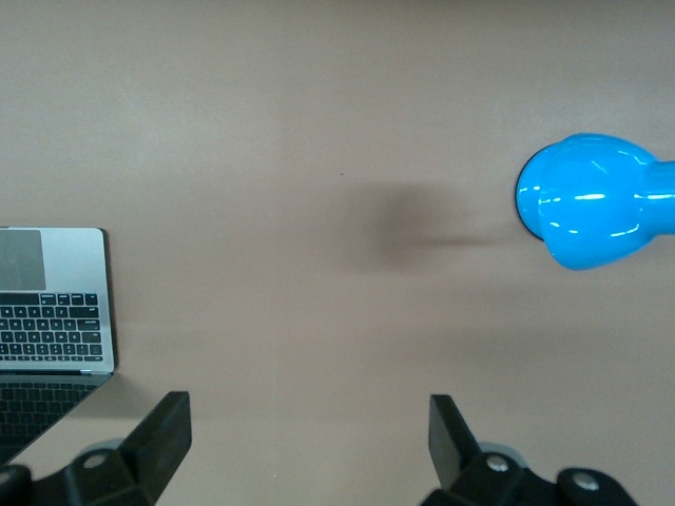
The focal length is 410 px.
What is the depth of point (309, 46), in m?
0.530
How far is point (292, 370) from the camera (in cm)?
59.8
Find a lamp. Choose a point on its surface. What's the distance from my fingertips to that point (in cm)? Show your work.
Where the fingertips would meet: pixel (313, 403), depth ≈ 16.4 cm
Lamp: pixel (591, 200), depth ≈ 31.3 cm
Forward = object depth - fingertip depth = 31.3 - 16.4 = 14.9 cm
Right of the fingertips ≈ 20.5 cm
Down from the fingertips ≈ -10.1 cm
Total distance = √(forward² + right² + down²) = √(14.9² + 20.5² + (-10.1)²) = 27.3 cm
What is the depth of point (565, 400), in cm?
61.1
